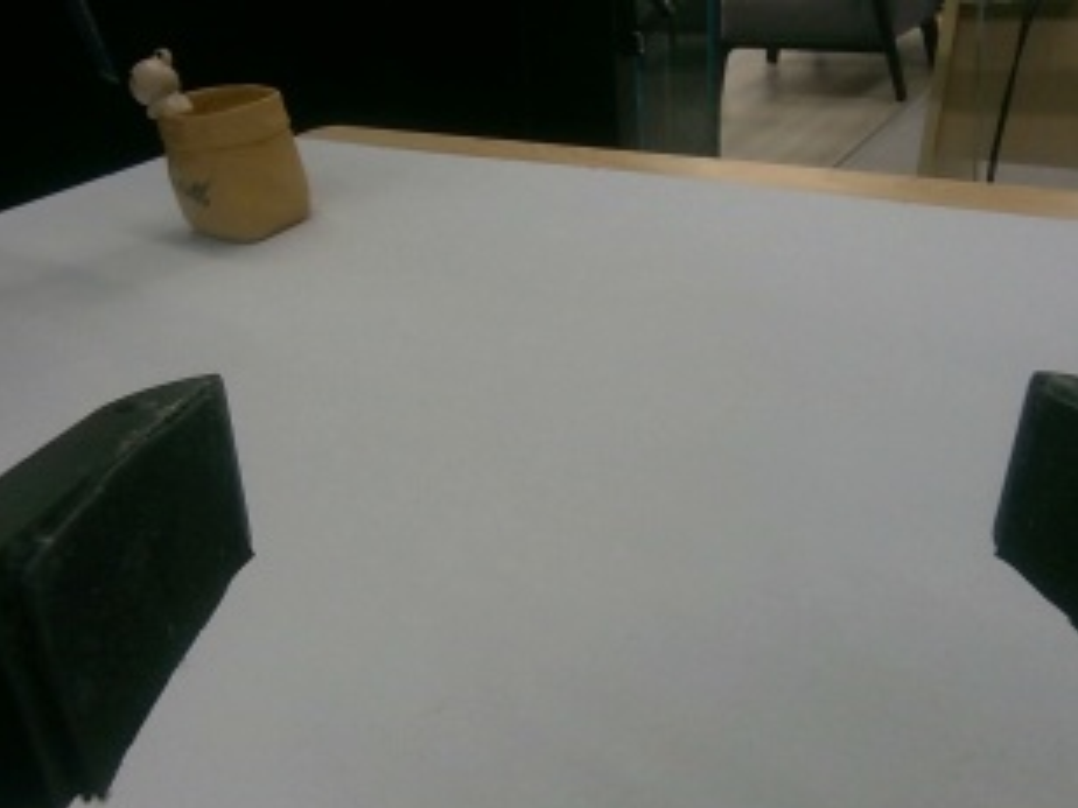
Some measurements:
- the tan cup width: 0.078 meters.
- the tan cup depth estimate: 0.448 meters.
